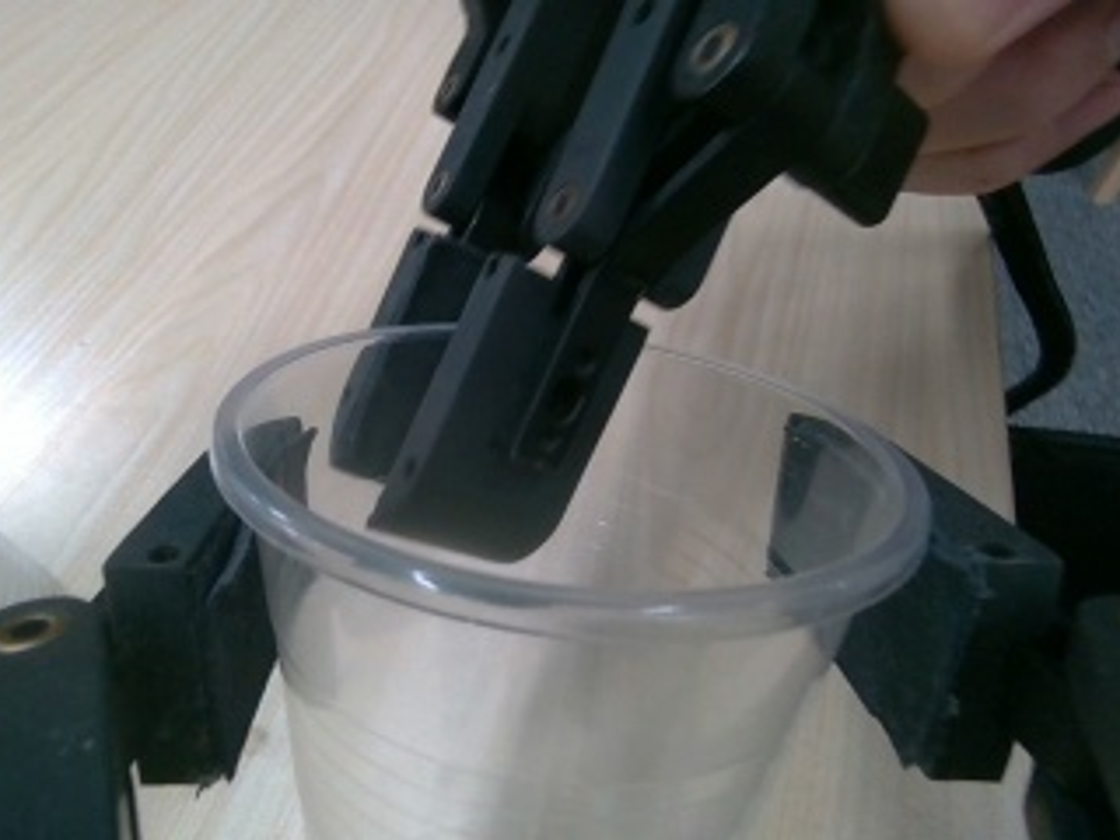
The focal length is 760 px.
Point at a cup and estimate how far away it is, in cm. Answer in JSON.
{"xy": [554, 694], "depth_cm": 6.2}
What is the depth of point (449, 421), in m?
0.094
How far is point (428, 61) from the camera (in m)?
0.360
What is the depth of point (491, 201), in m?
0.128
